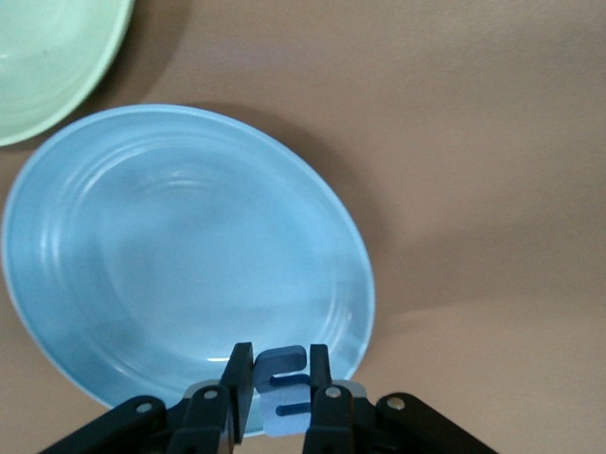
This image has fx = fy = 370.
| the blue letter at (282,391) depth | 14.5 cm |
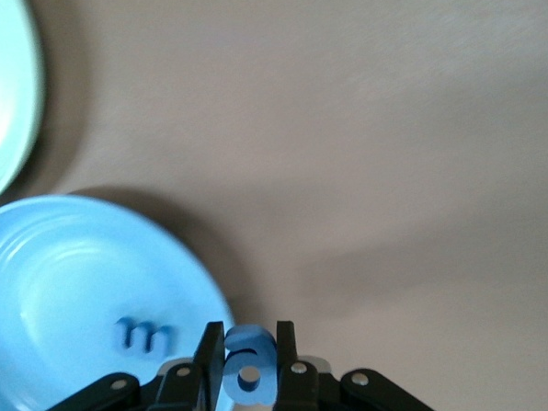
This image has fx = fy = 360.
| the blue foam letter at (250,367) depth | 14.4 cm |
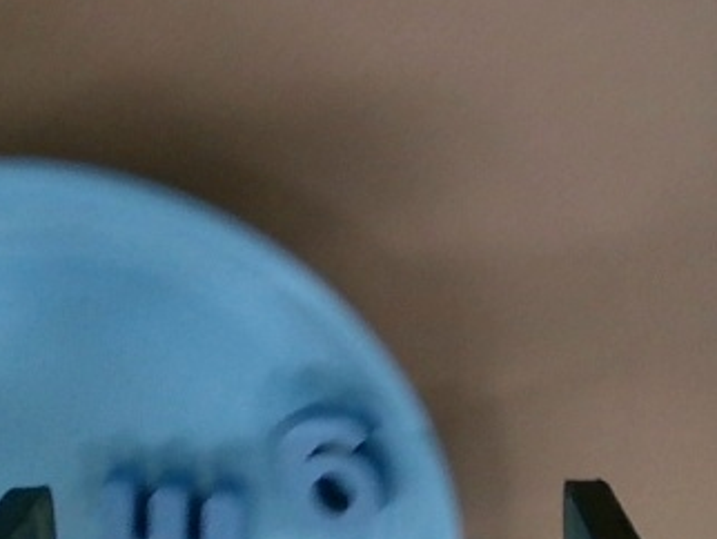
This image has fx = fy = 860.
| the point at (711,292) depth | 20.7 cm |
